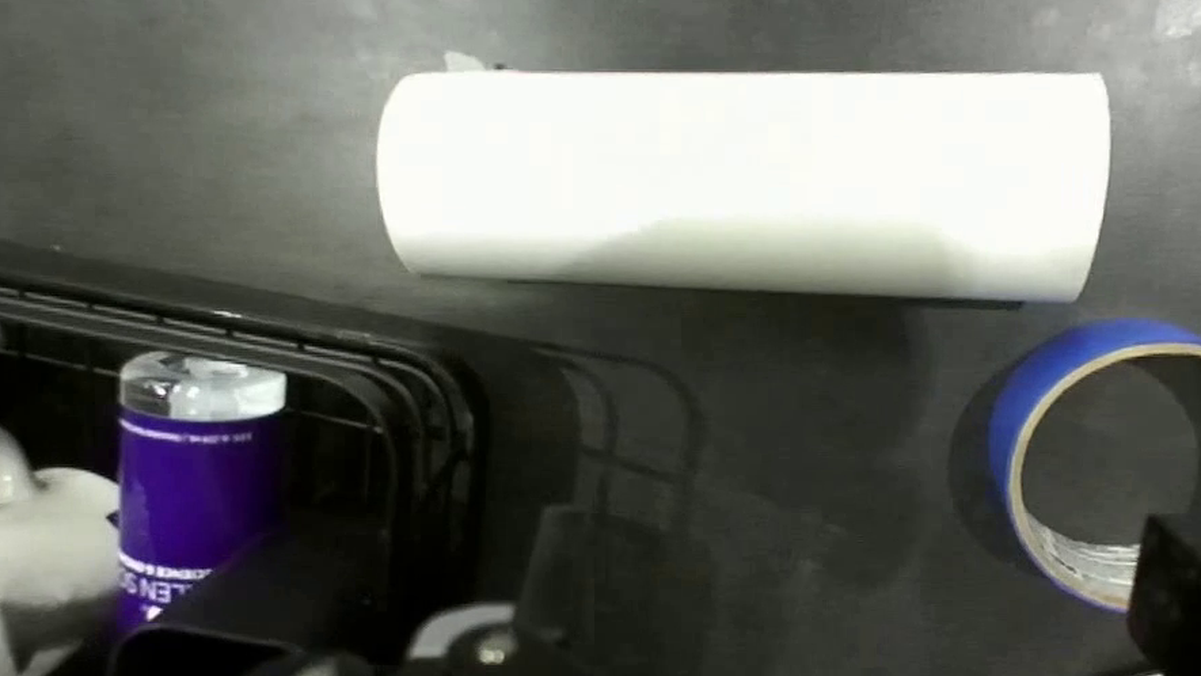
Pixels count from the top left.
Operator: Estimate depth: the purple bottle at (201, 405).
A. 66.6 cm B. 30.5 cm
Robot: B
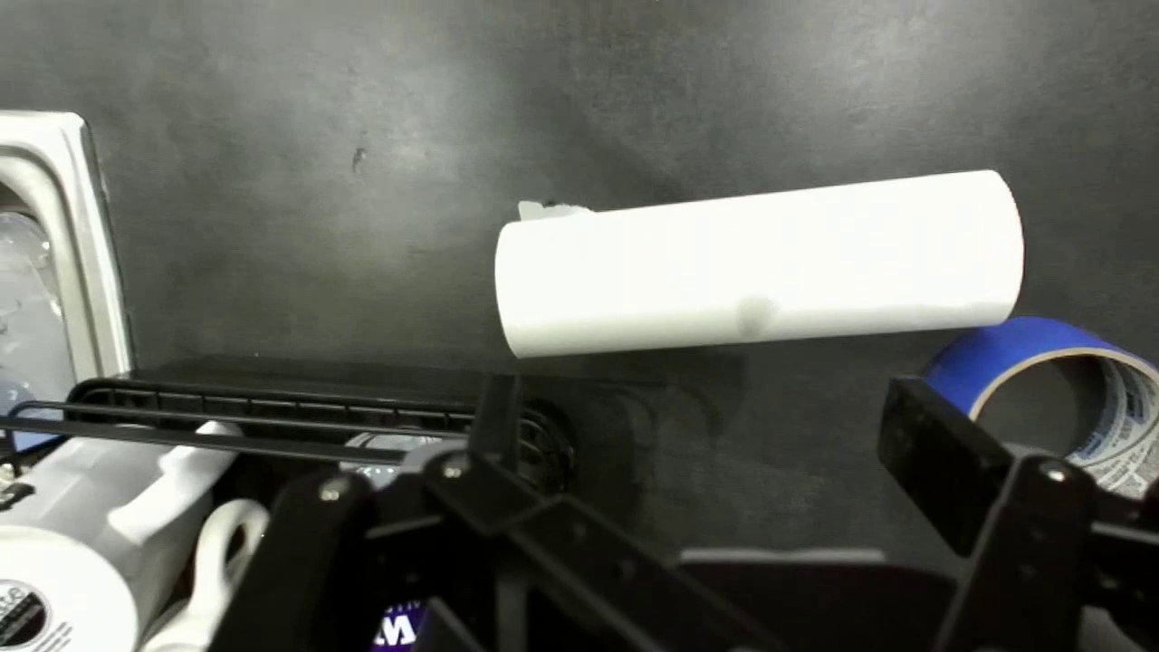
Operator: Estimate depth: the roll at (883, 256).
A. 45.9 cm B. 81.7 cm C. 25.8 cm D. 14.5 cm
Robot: C
